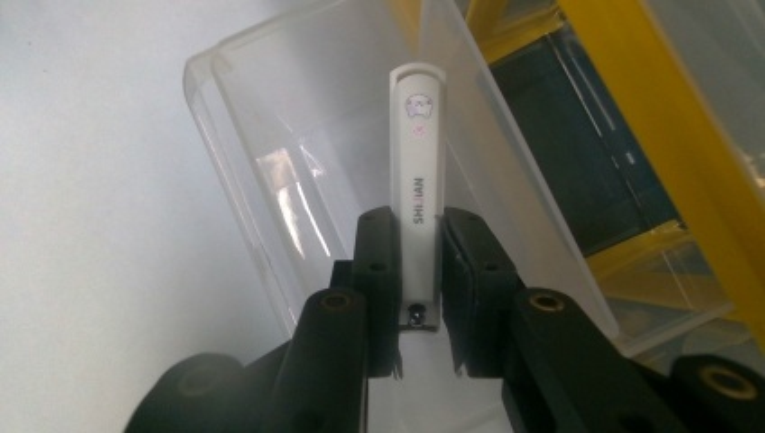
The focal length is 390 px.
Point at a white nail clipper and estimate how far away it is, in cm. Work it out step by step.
Location: (417, 78)
Edge pixels: (417, 64), (417, 329)
Size in pixels = 329 − 64 = 265 px
Physical size ≈ 6.0 cm
Depth = focal length × physical size ÷ size in pixels = 390 × 6.0 ÷ 265 = 8.8 cm
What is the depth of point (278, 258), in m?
0.202
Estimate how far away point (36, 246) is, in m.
0.206
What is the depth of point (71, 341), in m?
0.201
